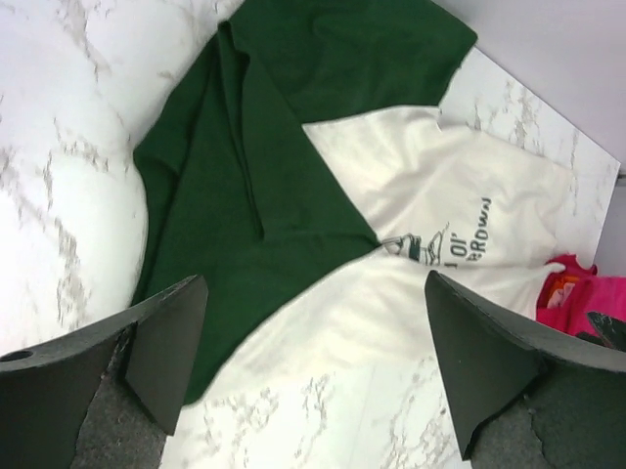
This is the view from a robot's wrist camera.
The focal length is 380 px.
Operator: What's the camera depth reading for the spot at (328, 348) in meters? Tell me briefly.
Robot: Maybe 0.409 m.
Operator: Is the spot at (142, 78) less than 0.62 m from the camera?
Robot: Yes
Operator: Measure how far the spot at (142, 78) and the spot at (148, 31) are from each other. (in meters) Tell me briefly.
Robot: roughly 0.033 m
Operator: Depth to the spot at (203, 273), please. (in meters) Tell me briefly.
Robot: Roughly 0.321 m.
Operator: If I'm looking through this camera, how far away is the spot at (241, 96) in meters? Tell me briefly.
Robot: Close to 0.309 m.
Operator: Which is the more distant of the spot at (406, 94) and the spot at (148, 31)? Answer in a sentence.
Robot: I think the spot at (406, 94).
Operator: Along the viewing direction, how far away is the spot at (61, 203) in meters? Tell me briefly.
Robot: Maybe 0.262 m.
